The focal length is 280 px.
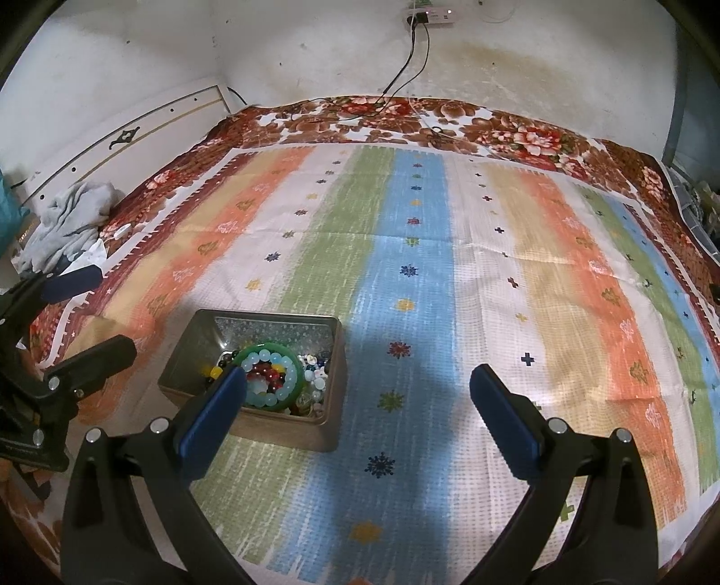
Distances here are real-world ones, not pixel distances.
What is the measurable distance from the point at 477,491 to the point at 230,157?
945mm

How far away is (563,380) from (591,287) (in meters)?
0.193

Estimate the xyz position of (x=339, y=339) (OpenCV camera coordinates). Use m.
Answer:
(-0.015, 0.037, 0.210)

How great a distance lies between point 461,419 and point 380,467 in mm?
80

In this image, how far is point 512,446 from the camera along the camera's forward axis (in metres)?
0.069

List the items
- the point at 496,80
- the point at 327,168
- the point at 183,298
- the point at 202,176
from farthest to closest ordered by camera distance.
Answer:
the point at 496,80
the point at 202,176
the point at 327,168
the point at 183,298

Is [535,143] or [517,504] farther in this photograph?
[535,143]

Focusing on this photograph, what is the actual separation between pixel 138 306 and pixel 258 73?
120.5 cm

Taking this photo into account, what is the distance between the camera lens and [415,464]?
185 mm

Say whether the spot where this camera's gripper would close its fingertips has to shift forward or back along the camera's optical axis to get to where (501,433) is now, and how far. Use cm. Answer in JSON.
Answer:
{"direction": "back", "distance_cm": 5.1}

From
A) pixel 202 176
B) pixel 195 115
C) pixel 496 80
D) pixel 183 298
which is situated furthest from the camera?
pixel 195 115

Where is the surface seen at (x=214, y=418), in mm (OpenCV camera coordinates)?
(-49, 43, 77)

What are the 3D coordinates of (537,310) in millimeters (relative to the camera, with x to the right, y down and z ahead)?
(220, 24, 291)

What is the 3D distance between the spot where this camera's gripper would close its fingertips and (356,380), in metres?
0.128

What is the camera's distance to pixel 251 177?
591 mm

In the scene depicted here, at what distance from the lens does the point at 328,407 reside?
0.166 metres

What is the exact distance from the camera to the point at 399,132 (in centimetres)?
76.2

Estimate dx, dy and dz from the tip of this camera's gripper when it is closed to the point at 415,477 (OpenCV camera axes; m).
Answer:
(0.042, 0.108, 0.048)

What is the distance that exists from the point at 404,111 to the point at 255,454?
3.496ft

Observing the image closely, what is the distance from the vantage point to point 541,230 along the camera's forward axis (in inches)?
15.98

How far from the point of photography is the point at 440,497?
162 mm

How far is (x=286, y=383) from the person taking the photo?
0.233m

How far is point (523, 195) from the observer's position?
492mm

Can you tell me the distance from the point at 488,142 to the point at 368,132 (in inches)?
15.08

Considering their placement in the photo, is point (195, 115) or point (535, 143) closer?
point (535, 143)

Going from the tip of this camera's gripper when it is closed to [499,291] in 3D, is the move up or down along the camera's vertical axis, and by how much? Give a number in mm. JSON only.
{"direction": "up", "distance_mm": 36}

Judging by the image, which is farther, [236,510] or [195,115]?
[195,115]
